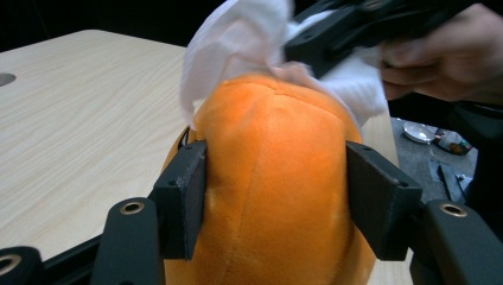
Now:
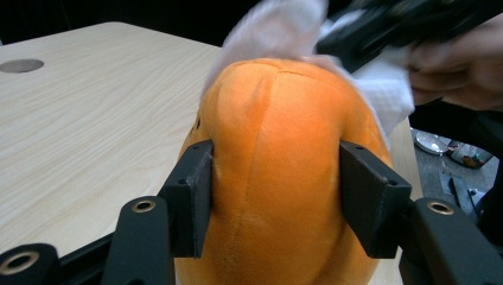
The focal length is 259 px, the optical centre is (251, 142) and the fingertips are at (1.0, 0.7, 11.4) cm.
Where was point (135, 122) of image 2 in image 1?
[113, 133]
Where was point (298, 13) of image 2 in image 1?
[262, 14]
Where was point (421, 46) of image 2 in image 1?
[394, 43]
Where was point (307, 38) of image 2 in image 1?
[275, 41]
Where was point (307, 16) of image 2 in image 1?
[273, 16]
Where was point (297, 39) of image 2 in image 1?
[263, 43]
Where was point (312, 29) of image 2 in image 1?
[279, 30]
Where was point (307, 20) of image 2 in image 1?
[273, 21]
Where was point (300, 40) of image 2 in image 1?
[267, 45]
